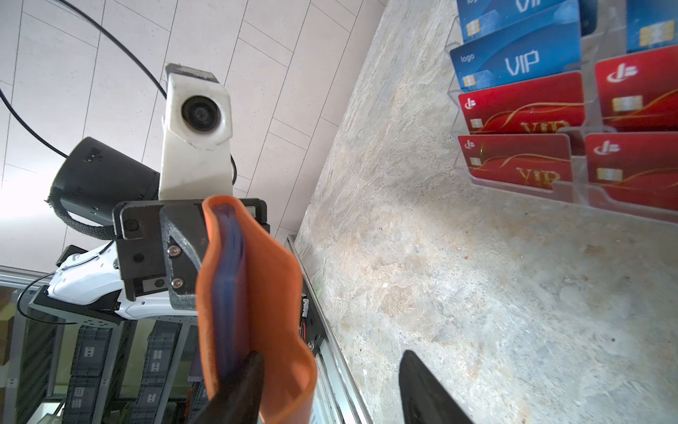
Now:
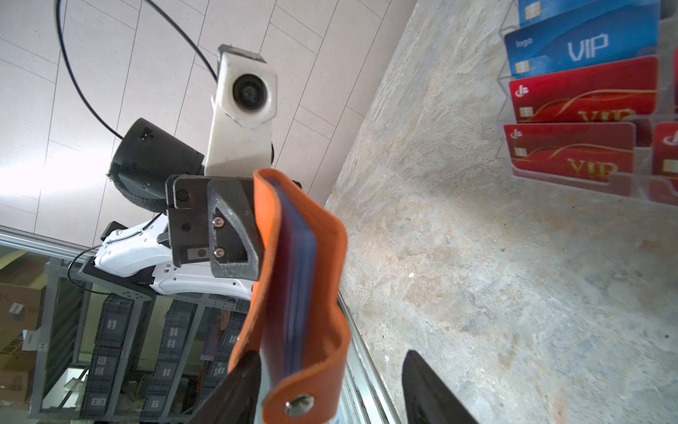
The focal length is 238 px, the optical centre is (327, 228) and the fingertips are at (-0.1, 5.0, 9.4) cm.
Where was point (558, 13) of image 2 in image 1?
[494, 31]
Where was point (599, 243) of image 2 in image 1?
[550, 249]
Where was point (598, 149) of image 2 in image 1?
[541, 158]
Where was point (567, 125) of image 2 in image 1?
[512, 136]
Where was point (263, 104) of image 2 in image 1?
[217, 125]
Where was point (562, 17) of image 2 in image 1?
[498, 34]
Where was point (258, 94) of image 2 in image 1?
[211, 115]
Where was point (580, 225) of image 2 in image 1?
[533, 231]
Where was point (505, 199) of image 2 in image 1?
[466, 207]
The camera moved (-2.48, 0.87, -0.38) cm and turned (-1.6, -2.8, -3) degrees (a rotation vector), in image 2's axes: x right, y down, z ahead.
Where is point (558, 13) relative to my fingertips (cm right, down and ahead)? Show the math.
In image 1: (494, 31)
Lens distortion: small
With the camera's turn undone = (494, 31) rotated by (1.6, 2.8, 3) degrees = (527, 22)
Disparity in x = 527 - 558 = -31 px
Pixels from centre = 527 - 327 = 200 px
Depth = (focal length * move right - pixels from centre * move ahead) / disparity = (238 * (-2.48) - 200 * (-0.38)) / (-31) = (-590.24 - (-76)) / (-31) = -514.24 / (-31) = 16.6 cm
Right of the camera ~ 16.1 cm
Down from the camera ~ -14.0 cm
Offset = (right, down, depth) - fingertips = (16.1, -14.0, 16.6) - (-0.1, 5.0, 9.4) = (16.2, -19.0, 7.2) cm
Would the fingertips close on that exact spot? no
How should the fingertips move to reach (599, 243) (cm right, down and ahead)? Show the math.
In image 1: (550, 249)
Lens distortion: small
With the camera's turn undone = (550, 249) rotated by (1.6, 2.8, 3) degrees = (571, 256)
Disparity in x = 571 - 599 = -28 px
Pixels from centre = 571 - 327 = 244 px
Depth = (focal length * move right - pixels from centre * move ahead) / disparity = (238 * (-2.48) - 244 * (-0.38)) / (-28) = (-590.24 - (-92.72)) / (-28) = -497.52 / (-28) = 17.8 cm
Right of the camera ~ 20.5 cm
Down from the camera ~ 1.0 cm
Offset = (right, down, depth) - fingertips = (20.5, 1.0, 17.8) - (-0.1, 5.0, 9.4) = (20.6, -4.0, 8.4) cm
Would the fingertips close on that exact spot? no
